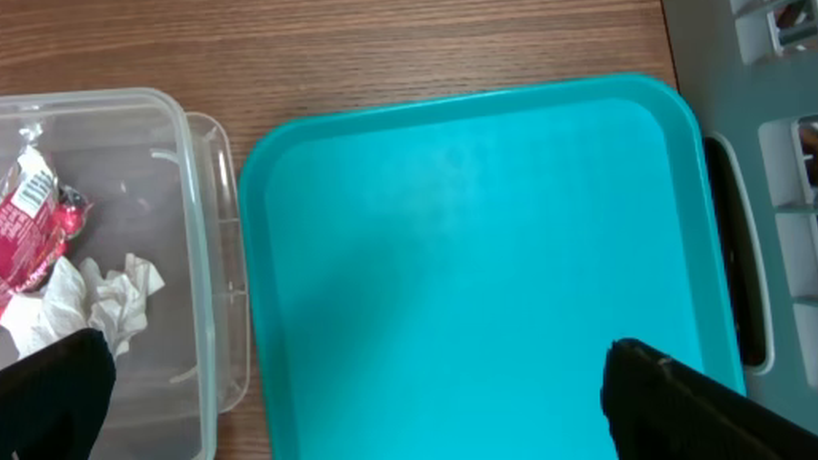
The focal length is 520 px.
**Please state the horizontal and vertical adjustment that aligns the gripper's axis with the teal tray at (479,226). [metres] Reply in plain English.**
To center the teal tray at (479,226) on the tool axis, the gripper moves 0.080 m right and 0.110 m down.

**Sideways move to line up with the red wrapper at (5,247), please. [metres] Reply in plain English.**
Taken left-right from the claw, the red wrapper at (5,247) is located 0.205 m left.

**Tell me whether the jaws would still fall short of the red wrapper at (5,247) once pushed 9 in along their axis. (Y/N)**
N

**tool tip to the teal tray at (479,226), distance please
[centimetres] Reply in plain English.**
The distance separating the teal tray at (479,226) from the fingertips is 26.0 cm.

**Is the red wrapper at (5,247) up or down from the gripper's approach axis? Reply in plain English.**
For pointing at the red wrapper at (5,247), the required vertical shift in the tool frame is down.

